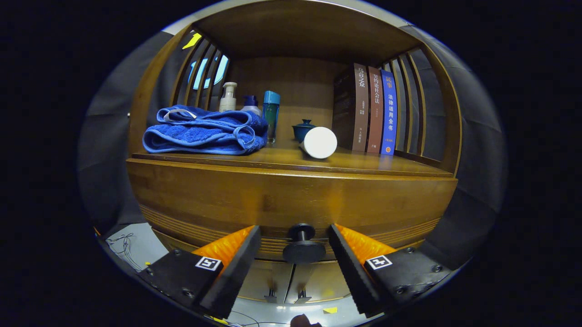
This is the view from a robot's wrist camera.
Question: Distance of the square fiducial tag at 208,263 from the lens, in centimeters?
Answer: approx. 5.8 centimeters

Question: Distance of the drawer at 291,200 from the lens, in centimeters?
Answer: approx. 12.7 centimeters

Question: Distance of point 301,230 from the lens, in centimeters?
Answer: approx. 13.2 centimeters

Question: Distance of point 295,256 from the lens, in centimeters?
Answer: approx. 10.8 centimeters

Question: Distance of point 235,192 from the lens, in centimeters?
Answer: approx. 12.5 centimeters

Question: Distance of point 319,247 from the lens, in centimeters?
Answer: approx. 10.7 centimeters

